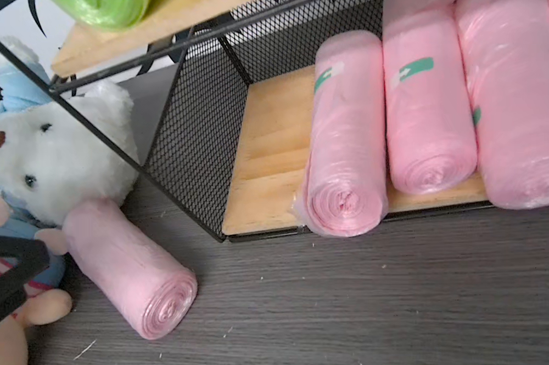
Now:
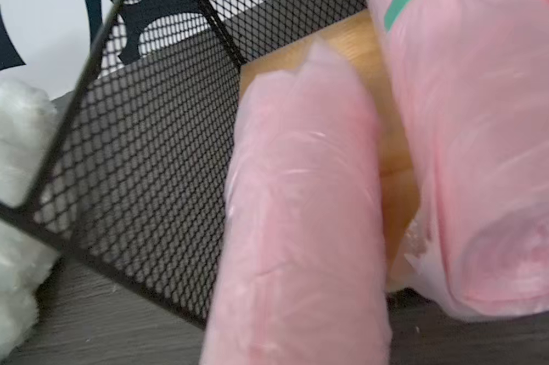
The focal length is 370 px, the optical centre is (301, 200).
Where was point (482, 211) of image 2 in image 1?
[314, 187]
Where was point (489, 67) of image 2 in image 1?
[334, 128]
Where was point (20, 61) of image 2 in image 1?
hidden
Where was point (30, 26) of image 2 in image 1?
hidden
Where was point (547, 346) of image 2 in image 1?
[362, 254]
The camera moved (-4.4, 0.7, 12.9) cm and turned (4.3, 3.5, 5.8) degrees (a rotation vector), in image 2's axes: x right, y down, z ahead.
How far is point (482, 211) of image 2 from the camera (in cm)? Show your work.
Same point in image 1: (314, 187)
Lens distortion: small
With the camera's turn undone = (314, 187) rotated by (-4.3, -3.5, -5.8) degrees = (291, 215)
Disparity in x = 291 - 482 = -191 px
Pixels from centre = 291 - 301 = -10 px
Depth = (focal length * move right - pixels from centre * move ahead) / disparity = (370 * (-4.4) - (-10) * 12.9) / (-191) = (-1628 - (-129)) / (-191) = -1499 / (-191) = 7.8 cm
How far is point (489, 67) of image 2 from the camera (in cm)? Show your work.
Same point in image 1: (334, 128)
Lens distortion: small, but non-square pixels can throw off triangulation
Depth ~ 9.1 cm
